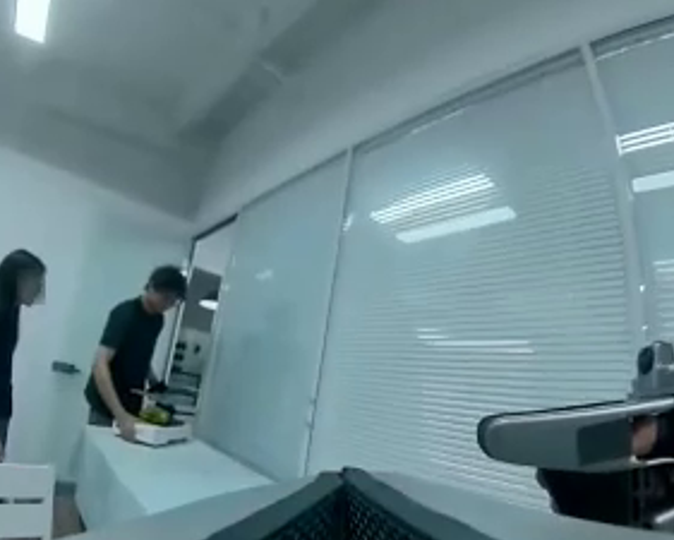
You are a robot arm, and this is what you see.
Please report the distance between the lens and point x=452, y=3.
1.58 metres
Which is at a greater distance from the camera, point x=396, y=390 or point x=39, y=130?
point x=39, y=130
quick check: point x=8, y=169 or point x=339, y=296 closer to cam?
point x=339, y=296
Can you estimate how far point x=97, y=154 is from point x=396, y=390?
3.08 metres
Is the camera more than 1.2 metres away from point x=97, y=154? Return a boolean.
true
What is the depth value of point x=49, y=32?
2.12 metres
